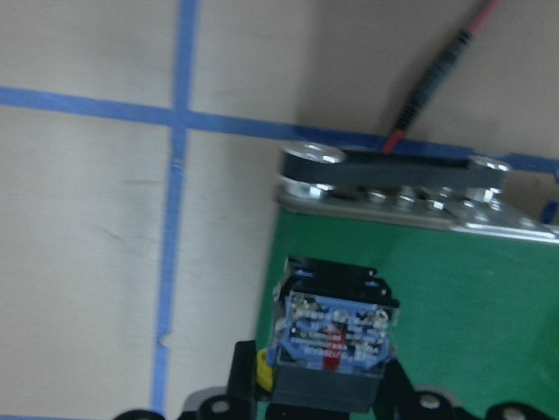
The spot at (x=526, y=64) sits 0.24 m from the camera.
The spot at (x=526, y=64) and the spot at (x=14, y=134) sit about 0.29 m from each other.
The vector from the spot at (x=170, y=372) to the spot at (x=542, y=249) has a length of 0.25 m.
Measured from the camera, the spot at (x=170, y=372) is 0.30 m away.
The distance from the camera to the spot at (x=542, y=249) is 0.20 m.
